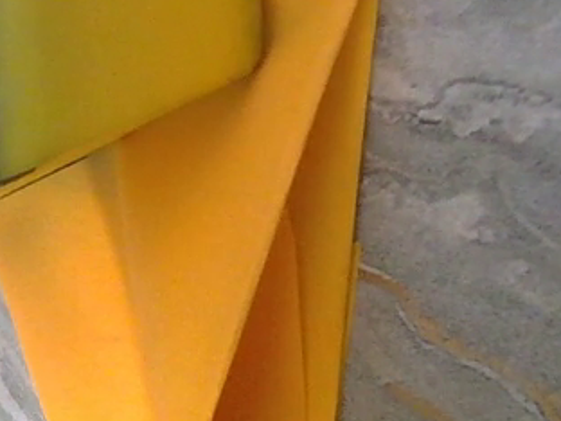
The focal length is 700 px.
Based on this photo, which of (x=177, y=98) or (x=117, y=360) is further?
(x=117, y=360)

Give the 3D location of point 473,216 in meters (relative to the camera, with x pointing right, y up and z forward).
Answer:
(0.019, -0.001, 0.076)

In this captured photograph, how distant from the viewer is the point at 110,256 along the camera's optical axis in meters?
0.110

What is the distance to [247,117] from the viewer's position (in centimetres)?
9.0

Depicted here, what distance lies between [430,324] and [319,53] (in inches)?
1.31

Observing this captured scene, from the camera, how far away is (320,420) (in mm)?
84

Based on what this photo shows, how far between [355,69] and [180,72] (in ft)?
0.066

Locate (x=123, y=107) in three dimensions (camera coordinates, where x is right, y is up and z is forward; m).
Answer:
(-0.016, 0.011, 0.073)

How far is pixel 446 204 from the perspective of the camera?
7.7 cm

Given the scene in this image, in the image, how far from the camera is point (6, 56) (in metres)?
0.064

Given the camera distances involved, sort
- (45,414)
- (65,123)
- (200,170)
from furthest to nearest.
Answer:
(45,414), (200,170), (65,123)

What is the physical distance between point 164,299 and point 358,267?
3.1 centimetres

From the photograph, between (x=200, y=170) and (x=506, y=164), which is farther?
(x=200, y=170)

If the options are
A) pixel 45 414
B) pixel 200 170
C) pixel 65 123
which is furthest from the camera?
pixel 45 414

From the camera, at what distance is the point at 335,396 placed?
0.275 feet

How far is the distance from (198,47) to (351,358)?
1.58 inches

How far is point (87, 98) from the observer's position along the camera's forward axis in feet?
0.227

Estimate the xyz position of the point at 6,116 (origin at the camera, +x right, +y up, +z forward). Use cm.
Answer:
(-2.6, 0.9, 6.4)

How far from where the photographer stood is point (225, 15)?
0.083 metres

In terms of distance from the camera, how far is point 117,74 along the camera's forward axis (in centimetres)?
7.2

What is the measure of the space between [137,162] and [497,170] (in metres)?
0.052

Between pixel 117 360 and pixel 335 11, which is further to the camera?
pixel 117 360
